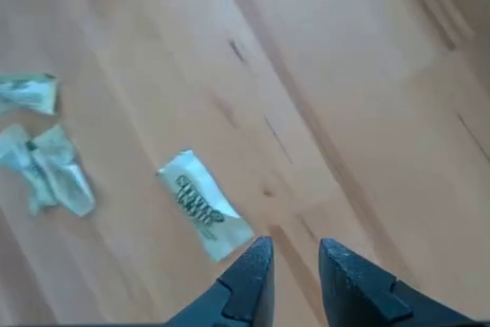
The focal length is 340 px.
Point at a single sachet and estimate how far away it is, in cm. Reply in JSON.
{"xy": [201, 216], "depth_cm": 18.8}
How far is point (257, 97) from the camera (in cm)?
17.5
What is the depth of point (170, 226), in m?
0.201
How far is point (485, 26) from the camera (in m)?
0.139
